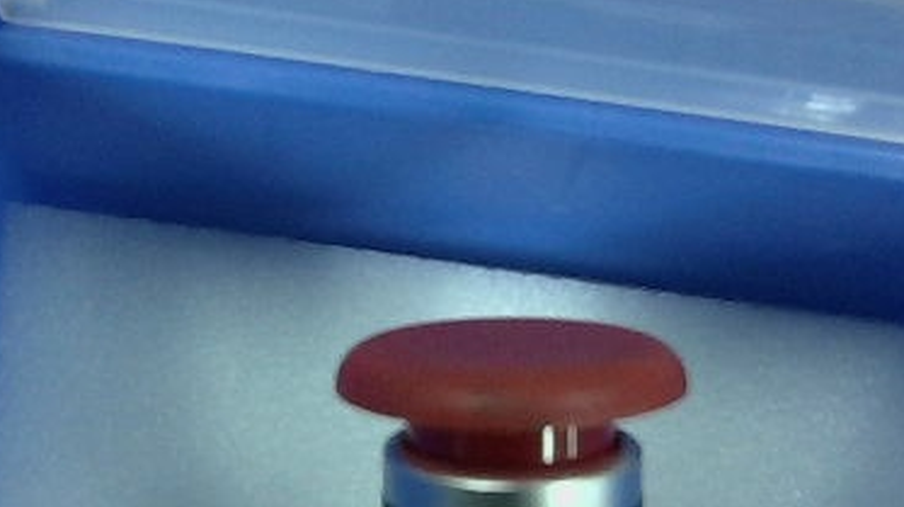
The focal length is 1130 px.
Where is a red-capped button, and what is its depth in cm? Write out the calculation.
Pixel: (493, 394)
Endpoints: (340, 394), (682, 394)
Apparent span = 682 - 340 = 342 px
Real span: about 4.3 cm
Distance = focal length * real span / apparent span = 1130 * 4.3 / 342 = 14.2 cm
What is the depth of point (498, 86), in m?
0.148
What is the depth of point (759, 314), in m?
0.190
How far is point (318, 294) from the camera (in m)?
0.189
